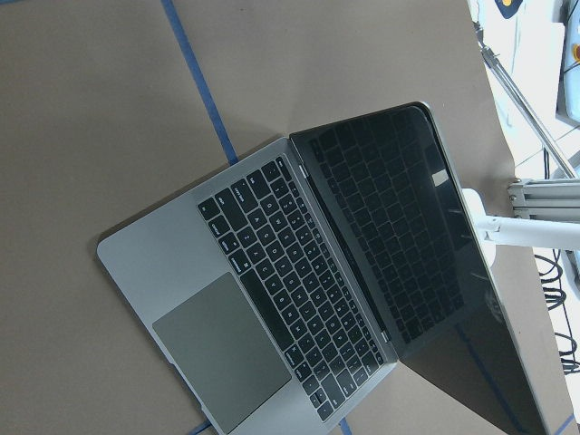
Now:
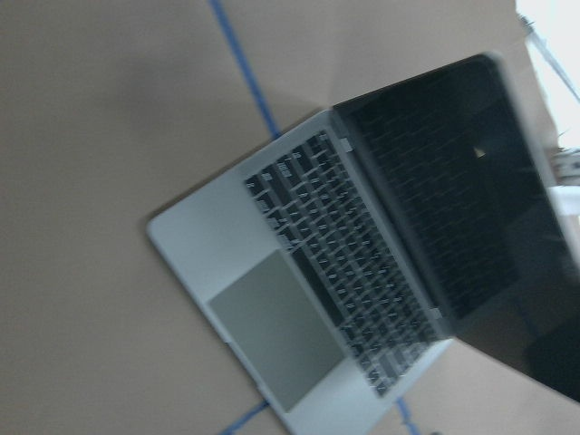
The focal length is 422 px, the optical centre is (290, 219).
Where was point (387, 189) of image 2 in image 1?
[339, 218]
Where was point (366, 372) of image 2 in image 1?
[310, 394]
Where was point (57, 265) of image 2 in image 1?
out of view
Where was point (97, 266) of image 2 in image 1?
[40, 286]
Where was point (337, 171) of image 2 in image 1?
[292, 197]
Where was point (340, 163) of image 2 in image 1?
[295, 189]
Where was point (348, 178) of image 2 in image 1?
[302, 204]
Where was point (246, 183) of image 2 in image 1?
[199, 207]
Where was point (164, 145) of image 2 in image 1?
[117, 166]
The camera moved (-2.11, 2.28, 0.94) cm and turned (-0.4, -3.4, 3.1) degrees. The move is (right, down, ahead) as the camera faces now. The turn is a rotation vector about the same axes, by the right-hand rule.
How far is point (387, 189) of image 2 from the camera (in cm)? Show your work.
Same point in image 1: (339, 218)
Lens distortion: small
Corrected for the turn = (339, 218) rotated by (0.4, 3.4, -3.1) degrees = (364, 212)
Parallax in x = 364 - 387 = -23 px
Pixels from centre = 364 - 290 = 74 px
Depth = (focal length × move right - pixels from centre × move ahead) / parallax = (422 × (-2.11) - 74 × 0.94) / (-23) = (-890.42 - 69.56) / (-23) = -959.98 / (-23) = 41.7 cm
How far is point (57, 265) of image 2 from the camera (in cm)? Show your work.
Same point in image 1: out of view, so can't triangulate
Depth ≈ 32.2 cm
